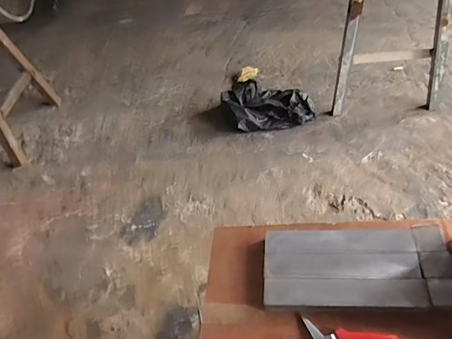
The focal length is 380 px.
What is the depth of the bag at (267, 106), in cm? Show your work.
Edges: (225, 107), (311, 102)
True size: about 31.5 cm
Apparent size = sqrt((311 - 225)^2 + (107 - 102)^2) = 86 px
Depth = focal length * true size / apparent size = 380 * 31.5 / 86 = 139.2 cm
